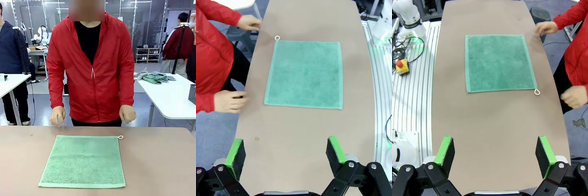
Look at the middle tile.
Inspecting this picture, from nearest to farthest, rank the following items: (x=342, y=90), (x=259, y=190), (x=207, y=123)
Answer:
1. (x=259, y=190)
2. (x=342, y=90)
3. (x=207, y=123)

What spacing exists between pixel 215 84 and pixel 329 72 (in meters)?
0.552

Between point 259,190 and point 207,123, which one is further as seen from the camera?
point 207,123

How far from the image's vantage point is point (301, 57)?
69.6 cm

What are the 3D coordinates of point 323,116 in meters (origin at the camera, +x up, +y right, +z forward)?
(-0.077, 0.120, 0.597)

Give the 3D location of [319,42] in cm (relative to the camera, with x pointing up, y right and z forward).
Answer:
(28.2, 13.0, 71.7)

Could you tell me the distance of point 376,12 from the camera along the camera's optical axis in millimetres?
1877

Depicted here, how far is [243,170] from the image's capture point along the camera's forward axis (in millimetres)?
549

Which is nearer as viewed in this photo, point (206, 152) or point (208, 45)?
point (208, 45)

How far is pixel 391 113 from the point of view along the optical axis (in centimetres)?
70.6

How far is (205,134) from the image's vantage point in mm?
1525

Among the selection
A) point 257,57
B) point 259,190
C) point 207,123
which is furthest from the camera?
point 207,123

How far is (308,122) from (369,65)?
41.3 cm

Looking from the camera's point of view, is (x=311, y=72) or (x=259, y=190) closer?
(x=259, y=190)

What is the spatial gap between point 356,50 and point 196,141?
189.4 centimetres

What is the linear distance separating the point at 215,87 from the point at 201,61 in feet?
0.579

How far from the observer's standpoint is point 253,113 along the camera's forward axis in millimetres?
626

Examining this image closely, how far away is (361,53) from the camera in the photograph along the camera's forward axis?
0.680 m

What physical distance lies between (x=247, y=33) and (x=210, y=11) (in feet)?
3.066

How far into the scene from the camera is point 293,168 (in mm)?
541

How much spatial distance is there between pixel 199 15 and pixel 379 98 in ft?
3.216

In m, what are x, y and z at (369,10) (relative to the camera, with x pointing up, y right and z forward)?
(1.406, 1.230, 1.890)

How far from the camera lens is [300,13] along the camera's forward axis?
0.801 metres
